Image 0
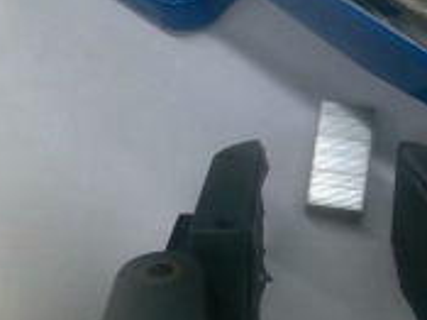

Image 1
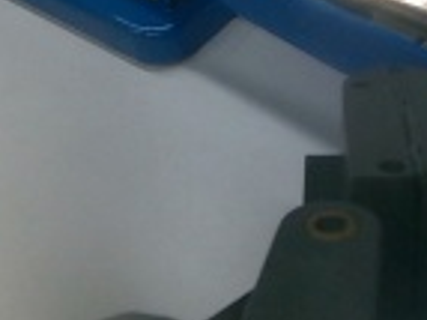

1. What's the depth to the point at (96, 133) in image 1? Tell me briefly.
That's 15.8 centimetres.
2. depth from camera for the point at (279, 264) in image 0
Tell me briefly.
Roughly 11.4 centimetres.
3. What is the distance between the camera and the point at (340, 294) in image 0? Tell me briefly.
It's 11.0 centimetres away.
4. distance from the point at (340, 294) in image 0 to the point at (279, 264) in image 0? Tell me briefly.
It's about 1.4 centimetres.
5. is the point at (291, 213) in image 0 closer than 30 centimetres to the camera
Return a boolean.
true
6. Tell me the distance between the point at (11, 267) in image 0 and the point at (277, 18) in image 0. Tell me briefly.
Looks like 8.6 centimetres.
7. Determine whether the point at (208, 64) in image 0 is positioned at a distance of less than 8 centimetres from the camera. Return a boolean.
false
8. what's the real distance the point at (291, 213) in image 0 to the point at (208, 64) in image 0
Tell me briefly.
It comes to 4.3 centimetres.
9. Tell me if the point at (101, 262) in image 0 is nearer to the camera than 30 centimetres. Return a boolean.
true
